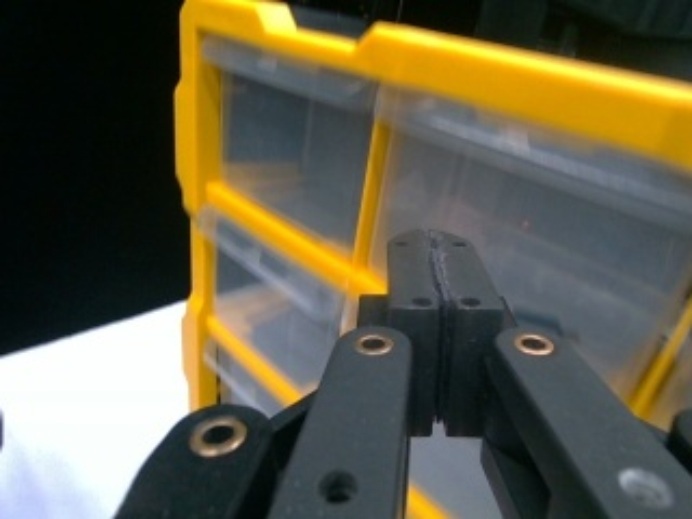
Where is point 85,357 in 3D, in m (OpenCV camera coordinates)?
(-0.236, 0.090, 0.450)

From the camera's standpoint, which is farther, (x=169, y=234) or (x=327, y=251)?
(x=169, y=234)

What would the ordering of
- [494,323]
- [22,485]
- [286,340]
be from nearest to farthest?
[494,323]
[286,340]
[22,485]

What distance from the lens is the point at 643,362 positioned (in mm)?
133

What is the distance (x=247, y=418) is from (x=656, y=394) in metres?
0.13

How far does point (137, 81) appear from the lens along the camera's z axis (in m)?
0.93

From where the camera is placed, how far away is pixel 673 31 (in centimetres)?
149.9

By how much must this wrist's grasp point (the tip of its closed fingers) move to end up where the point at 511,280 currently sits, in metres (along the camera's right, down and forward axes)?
(0.039, 0.001, 0.050)

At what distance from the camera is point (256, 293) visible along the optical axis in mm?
280

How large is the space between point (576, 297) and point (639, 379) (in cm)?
3.0

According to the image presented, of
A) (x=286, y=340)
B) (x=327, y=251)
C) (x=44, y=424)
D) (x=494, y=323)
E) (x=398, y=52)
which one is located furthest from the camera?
(x=44, y=424)

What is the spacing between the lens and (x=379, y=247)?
0.20 m

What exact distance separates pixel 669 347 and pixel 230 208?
0.729 ft

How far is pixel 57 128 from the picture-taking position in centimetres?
88.6

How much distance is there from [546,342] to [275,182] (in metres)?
0.20

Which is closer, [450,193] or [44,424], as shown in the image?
[450,193]

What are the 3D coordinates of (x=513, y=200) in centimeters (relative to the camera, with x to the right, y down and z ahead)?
(5.6, -2.0, 15.3)

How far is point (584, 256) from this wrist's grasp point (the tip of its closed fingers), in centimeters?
6.2

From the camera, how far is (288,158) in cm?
23.5

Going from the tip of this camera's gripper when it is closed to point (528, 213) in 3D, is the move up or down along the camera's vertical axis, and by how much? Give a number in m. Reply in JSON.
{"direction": "up", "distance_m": 0.022}

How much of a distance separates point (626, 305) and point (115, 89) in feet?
3.26

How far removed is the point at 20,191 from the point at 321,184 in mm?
883

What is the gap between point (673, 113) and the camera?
10.7 cm

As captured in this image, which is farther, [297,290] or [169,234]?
[169,234]

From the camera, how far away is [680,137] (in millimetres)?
106

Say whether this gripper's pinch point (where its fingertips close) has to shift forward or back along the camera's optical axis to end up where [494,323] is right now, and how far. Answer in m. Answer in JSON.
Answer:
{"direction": "back", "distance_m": 0.031}

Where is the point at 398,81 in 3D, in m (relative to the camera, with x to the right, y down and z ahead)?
(0.019, -0.062, 0.162)
